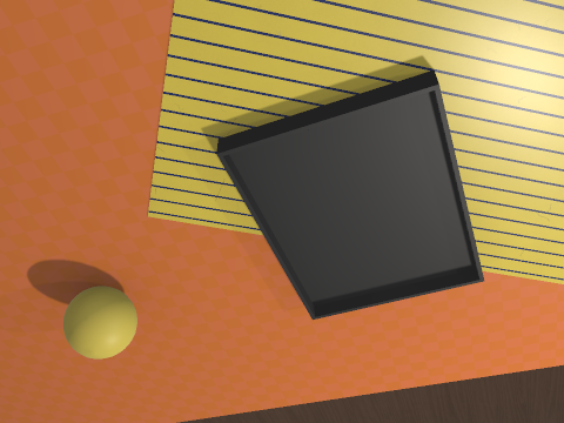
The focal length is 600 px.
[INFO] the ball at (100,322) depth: 31.5 cm.
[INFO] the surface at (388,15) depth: 23.1 cm.
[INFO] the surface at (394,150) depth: 27.2 cm.
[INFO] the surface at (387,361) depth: 39.9 cm.
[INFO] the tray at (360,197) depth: 29.2 cm.
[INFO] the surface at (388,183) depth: 28.6 cm.
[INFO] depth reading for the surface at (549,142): 27.4 cm.
